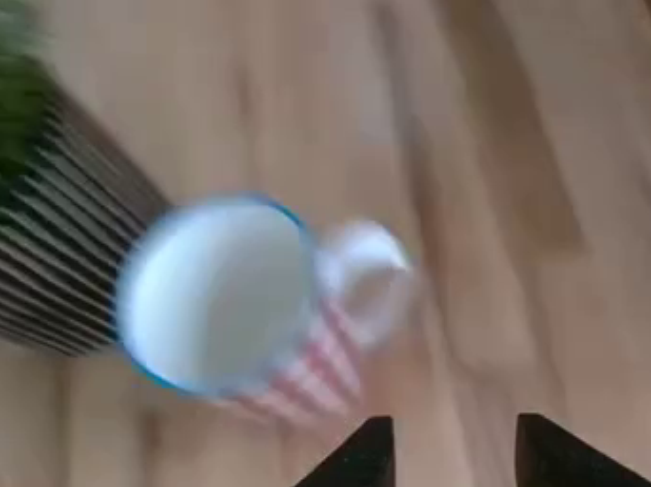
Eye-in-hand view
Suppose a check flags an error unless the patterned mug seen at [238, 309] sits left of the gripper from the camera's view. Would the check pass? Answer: Yes.
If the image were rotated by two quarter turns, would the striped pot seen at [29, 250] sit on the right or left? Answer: Right.
